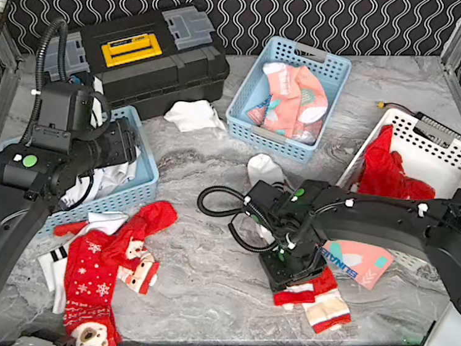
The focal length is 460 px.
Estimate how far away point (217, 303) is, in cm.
84.5
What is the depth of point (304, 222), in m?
0.630
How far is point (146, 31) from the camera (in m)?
1.021
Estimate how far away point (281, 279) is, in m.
0.767
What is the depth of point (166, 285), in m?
0.862
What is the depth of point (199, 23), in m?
1.058
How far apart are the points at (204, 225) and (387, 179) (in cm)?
37.8
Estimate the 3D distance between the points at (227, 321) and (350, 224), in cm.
36.9
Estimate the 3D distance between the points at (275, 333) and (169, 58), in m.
0.570
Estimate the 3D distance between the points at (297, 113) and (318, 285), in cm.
36.4
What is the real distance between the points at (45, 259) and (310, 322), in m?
0.506
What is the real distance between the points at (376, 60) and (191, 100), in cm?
52.5
